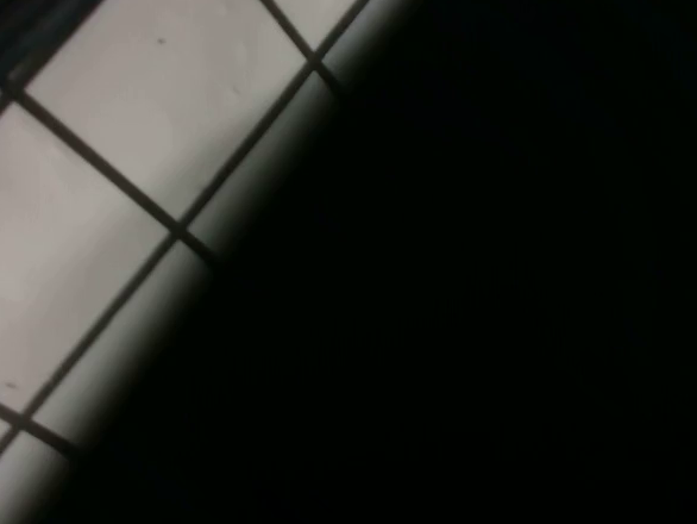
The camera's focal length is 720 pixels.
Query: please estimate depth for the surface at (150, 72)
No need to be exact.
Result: ~15 centimeters
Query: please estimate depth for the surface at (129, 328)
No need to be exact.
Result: ~15 centimeters
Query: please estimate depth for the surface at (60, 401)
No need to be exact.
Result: ~15 centimeters
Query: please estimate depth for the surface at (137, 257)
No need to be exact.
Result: ~15 centimeters
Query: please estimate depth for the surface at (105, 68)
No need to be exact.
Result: ~15 centimeters
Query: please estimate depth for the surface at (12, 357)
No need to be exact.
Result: ~15 centimeters
